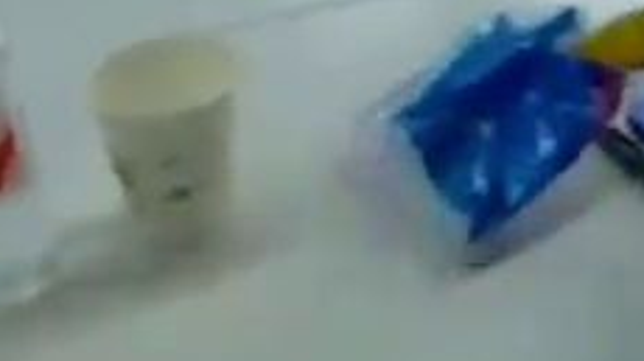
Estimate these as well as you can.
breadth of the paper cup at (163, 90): 5.5cm.
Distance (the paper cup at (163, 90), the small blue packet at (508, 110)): 16.6cm.
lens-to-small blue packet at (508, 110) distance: 28.7cm.
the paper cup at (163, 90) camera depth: 26.2cm.
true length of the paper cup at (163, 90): 9.4cm.
